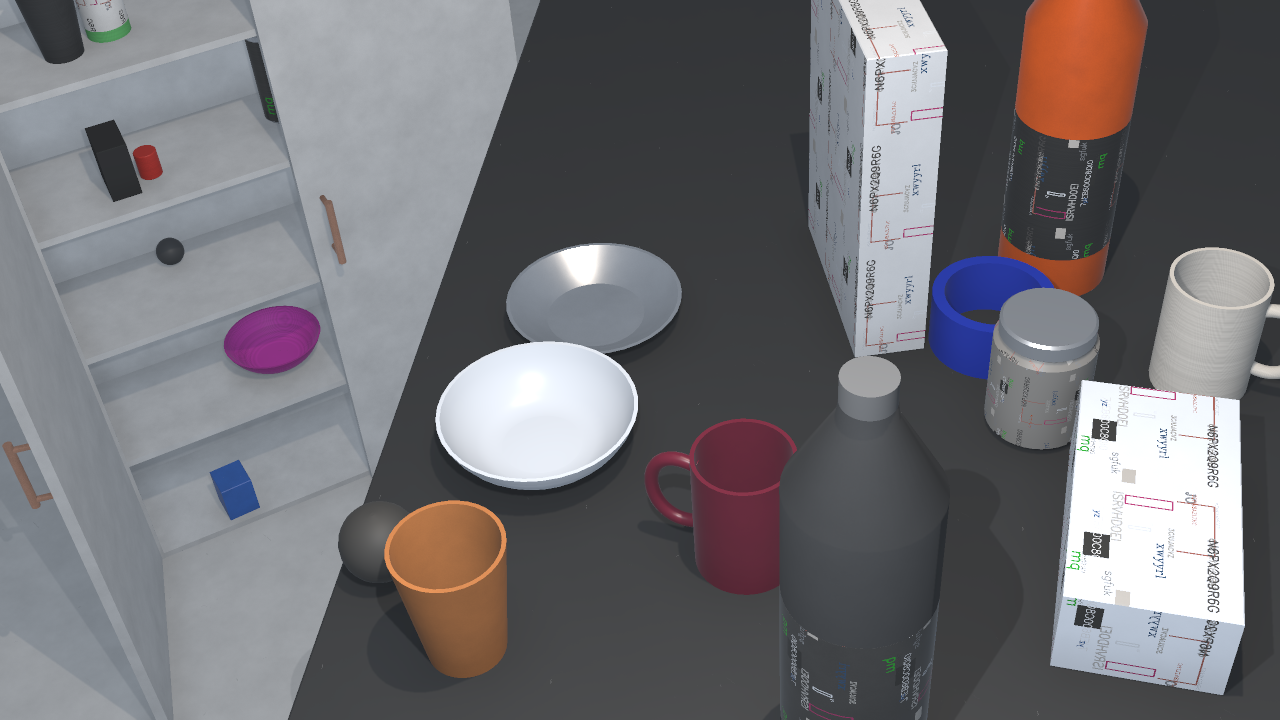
Let me know how far beyond the box at (875,164) the surface at (722,46) sits along the viewing direction. Roughly is fine. Approximately 50 centimeters.
What's the distance to the mug at (729,517) from the camera position? Roughly is fine. Approximately 99 centimeters.
Is the ball at (369,539) located more distant from the camera compared to the bottle at (860,558)? Return a boolean. True
Length of the straight line joining the surface at (722,46) and the ball at (369,539)? Roughly is fine. Approximately 76 centimeters.
